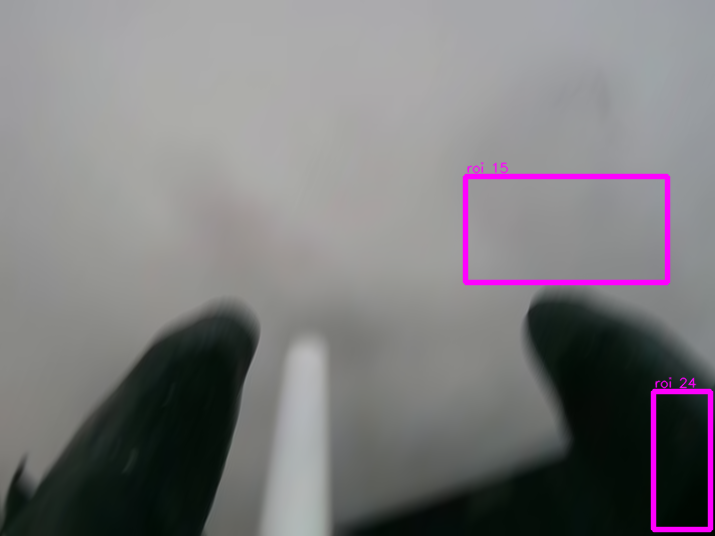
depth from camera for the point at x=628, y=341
7 cm
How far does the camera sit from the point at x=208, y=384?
8 cm
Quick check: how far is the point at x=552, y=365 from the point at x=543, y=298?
4 cm
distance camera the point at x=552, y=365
9 cm
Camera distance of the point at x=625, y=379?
7 cm
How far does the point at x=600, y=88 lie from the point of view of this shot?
41 cm
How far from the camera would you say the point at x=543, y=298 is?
12 cm
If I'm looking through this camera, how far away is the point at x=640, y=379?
7 cm
